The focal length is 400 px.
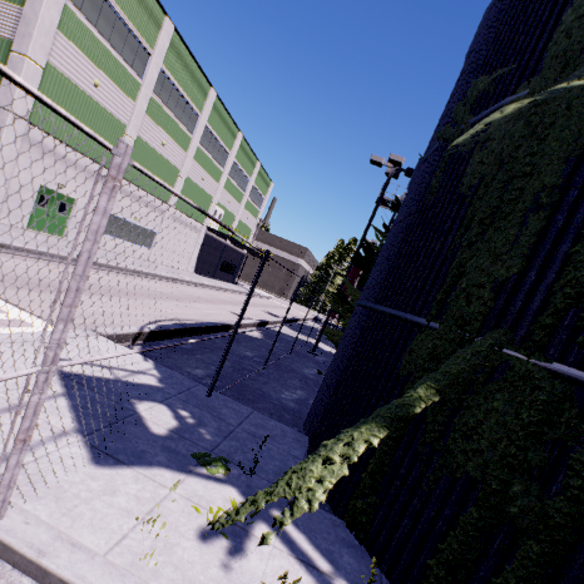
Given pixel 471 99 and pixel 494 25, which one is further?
pixel 494 25

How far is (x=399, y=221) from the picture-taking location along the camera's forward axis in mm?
8195

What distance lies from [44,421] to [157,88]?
28860 millimetres

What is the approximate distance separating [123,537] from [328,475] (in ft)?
6.18

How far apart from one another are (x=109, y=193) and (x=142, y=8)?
27.6 m

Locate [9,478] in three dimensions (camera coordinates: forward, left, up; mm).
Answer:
(2739, 2115, -1394)

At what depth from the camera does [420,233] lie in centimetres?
660

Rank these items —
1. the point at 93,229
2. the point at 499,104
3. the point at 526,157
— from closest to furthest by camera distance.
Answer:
the point at 93,229
the point at 526,157
the point at 499,104

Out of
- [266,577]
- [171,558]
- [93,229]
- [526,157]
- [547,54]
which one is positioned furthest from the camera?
[547,54]

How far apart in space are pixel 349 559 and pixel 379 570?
1.24 ft

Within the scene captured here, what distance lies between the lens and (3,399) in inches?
177

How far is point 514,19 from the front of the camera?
673 centimetres

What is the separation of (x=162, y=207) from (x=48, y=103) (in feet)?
110

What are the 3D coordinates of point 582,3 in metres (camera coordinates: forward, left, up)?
(5.04, -3.20, 3.15)

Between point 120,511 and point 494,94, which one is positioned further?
point 494,94

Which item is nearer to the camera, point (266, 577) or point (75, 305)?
point (75, 305)

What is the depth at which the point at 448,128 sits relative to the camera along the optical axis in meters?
7.34

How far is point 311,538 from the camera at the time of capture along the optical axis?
4362 mm

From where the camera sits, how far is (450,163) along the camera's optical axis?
21.9 ft

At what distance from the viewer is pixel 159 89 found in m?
28.5

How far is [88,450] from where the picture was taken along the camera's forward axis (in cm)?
421

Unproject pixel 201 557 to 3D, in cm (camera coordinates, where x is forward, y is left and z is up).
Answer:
(336, 83, -242)

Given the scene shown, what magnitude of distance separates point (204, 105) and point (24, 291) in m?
28.3
